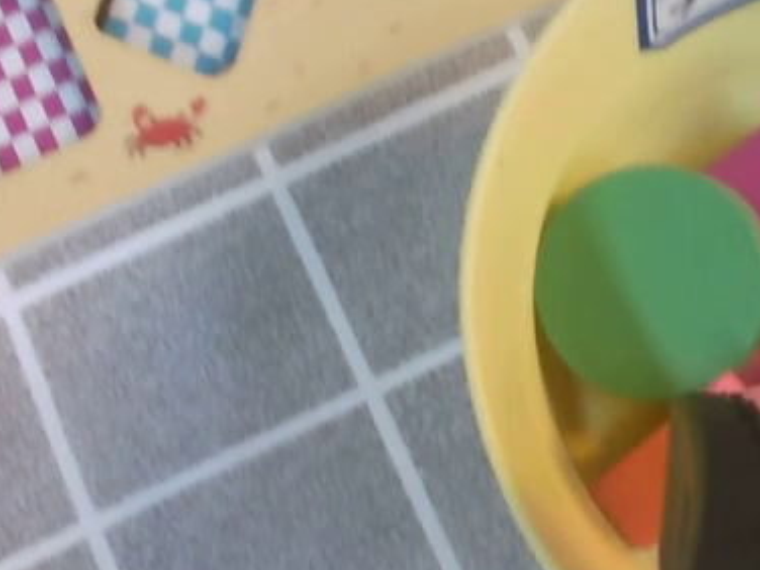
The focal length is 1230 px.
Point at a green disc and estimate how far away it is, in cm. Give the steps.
Pixel: (657, 281)
Endpoints: (656, 166), (656, 397)
Size in the image = 397 - 166 = 231 px
Actual size ≈ 3.2 cm
Distance from the camera = focal length * actual size / size in the image = 1230 * 3.2 / 231 = 17.0 cm
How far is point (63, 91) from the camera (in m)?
0.204
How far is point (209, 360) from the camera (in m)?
0.194
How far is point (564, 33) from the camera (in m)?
0.158
